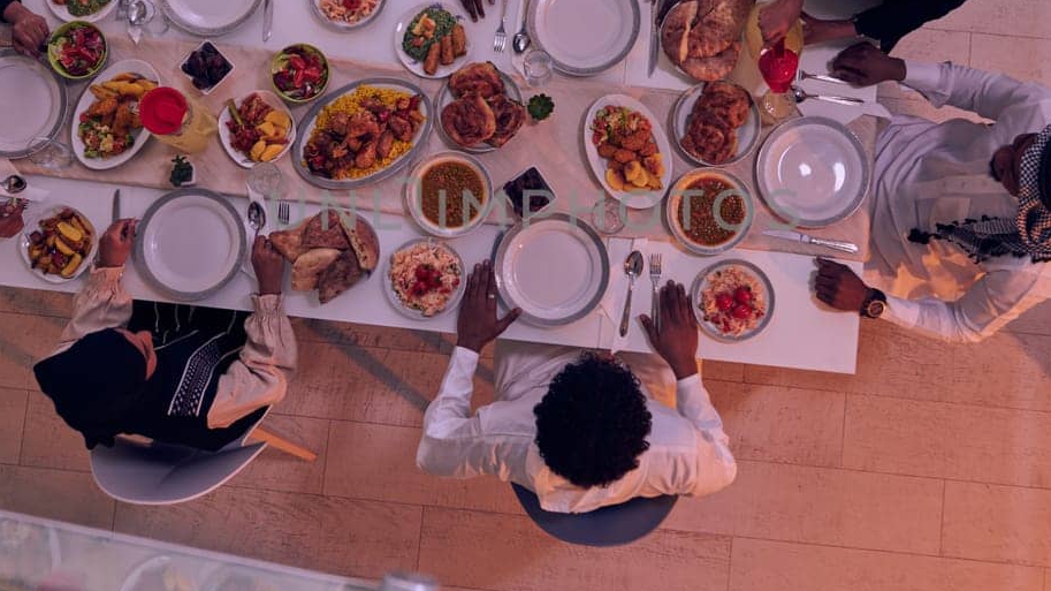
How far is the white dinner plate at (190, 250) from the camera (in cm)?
259.0
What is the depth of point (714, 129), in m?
2.627
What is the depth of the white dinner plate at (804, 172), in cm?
264.5
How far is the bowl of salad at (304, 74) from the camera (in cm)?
262.1
